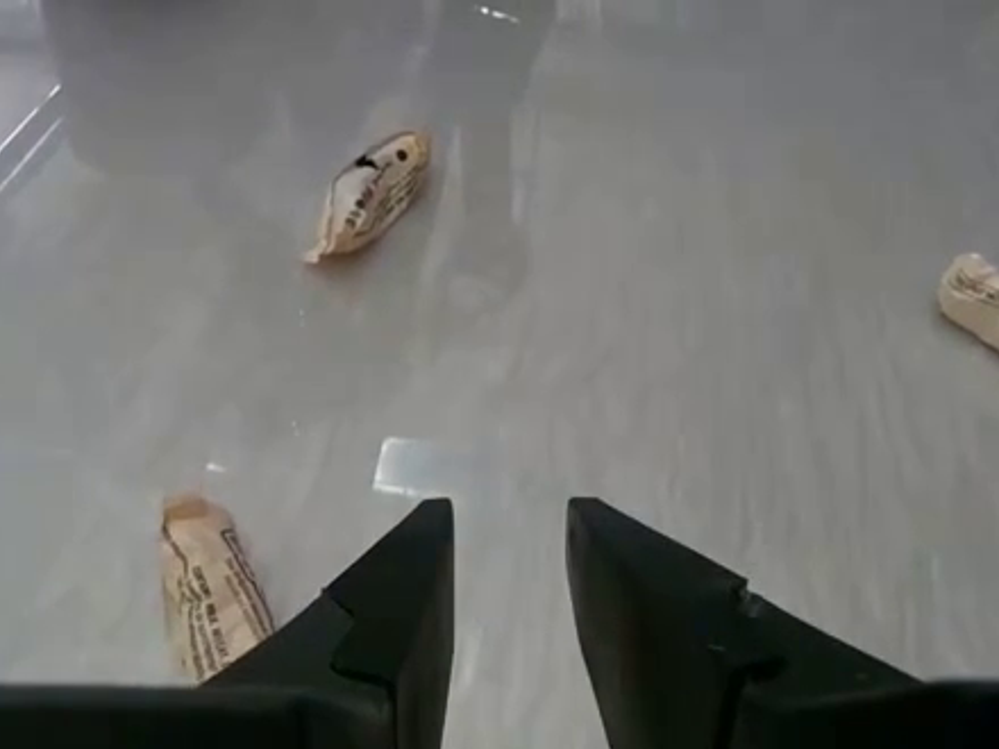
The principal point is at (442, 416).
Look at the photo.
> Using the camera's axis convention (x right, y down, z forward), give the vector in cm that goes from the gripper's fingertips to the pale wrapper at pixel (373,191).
(-3.7, -10.8, 18.0)
